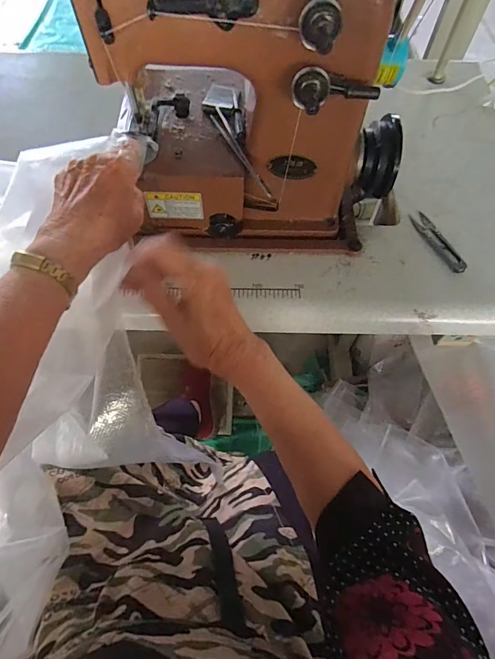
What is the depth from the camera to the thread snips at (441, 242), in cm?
48.9
